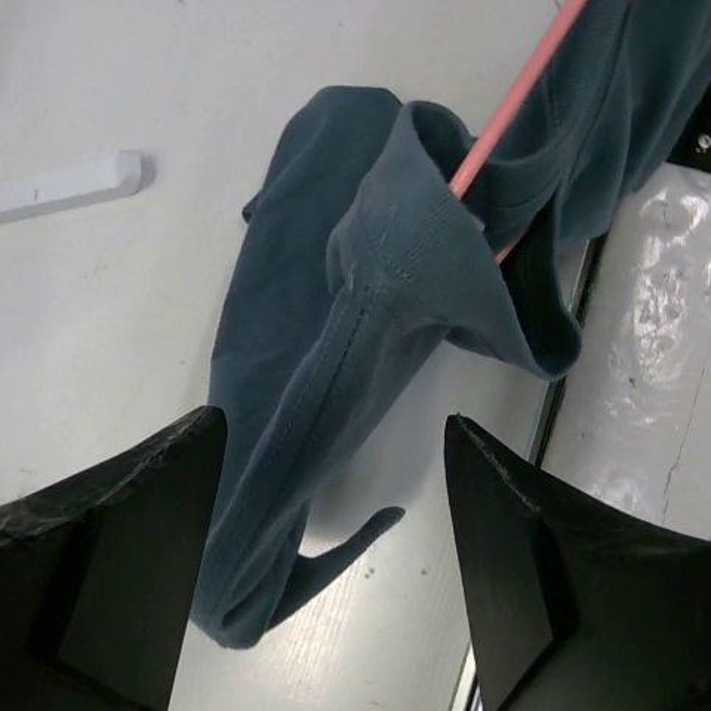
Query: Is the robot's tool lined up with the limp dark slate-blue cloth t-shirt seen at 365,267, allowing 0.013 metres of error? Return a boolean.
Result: false
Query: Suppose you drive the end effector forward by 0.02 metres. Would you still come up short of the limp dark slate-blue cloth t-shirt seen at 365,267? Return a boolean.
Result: true
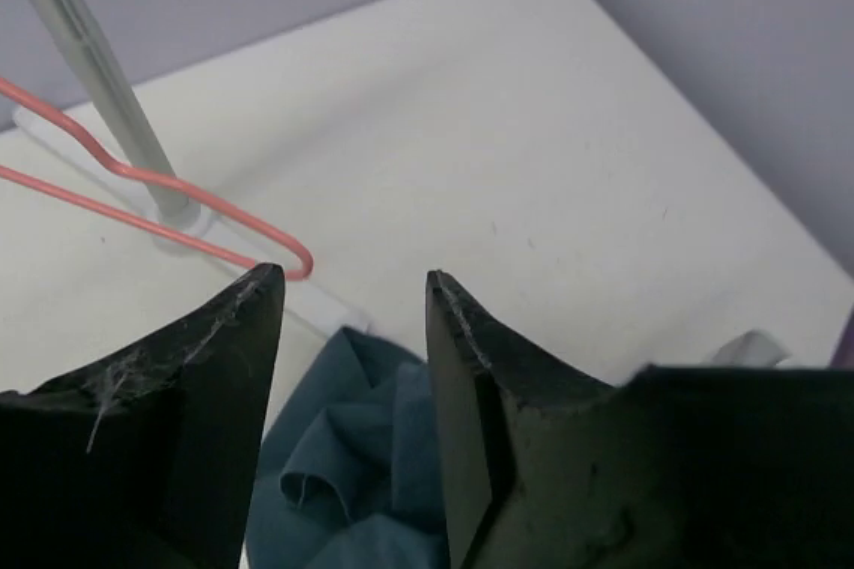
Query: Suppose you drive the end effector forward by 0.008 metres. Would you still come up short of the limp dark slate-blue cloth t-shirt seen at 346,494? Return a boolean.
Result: true
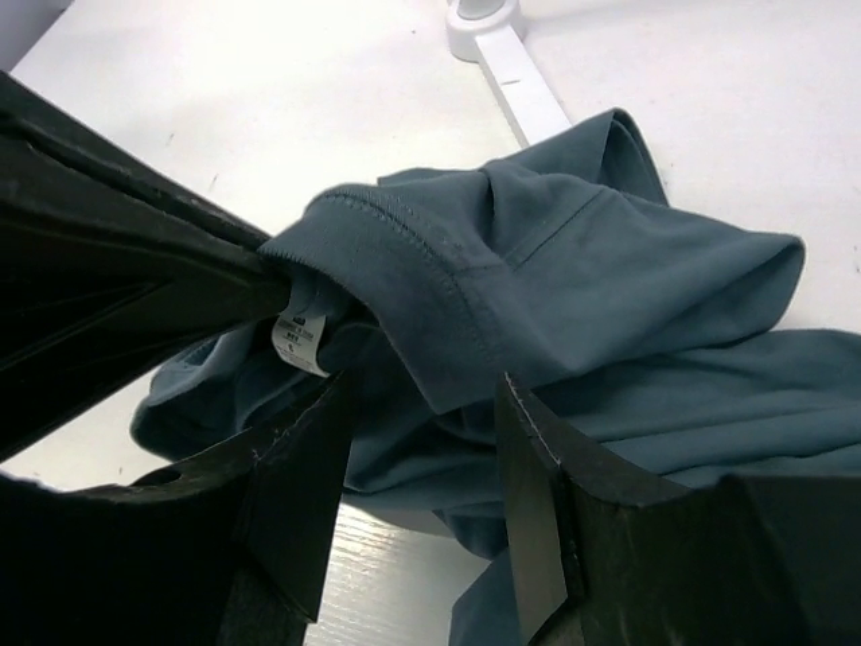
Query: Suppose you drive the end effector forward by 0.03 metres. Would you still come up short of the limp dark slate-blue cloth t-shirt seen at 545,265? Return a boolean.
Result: true
